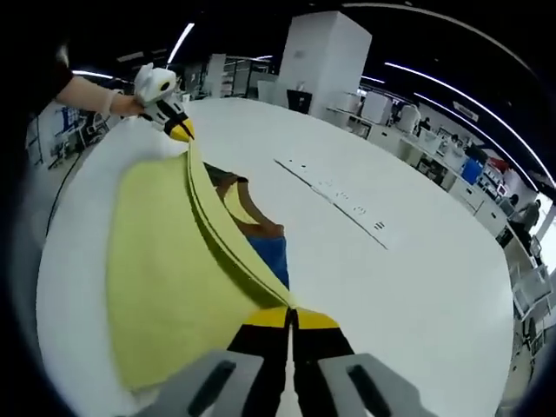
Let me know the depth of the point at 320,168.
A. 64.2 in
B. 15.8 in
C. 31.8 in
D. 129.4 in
B. 15.8 in
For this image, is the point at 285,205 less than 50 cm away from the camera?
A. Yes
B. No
A. Yes
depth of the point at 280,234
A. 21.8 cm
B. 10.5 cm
A. 21.8 cm
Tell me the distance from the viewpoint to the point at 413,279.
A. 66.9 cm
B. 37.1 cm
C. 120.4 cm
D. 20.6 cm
D. 20.6 cm
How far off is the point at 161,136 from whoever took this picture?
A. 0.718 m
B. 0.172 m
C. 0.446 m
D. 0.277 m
C. 0.446 m
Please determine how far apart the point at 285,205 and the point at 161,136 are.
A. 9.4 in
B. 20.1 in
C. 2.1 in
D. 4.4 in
B. 20.1 in
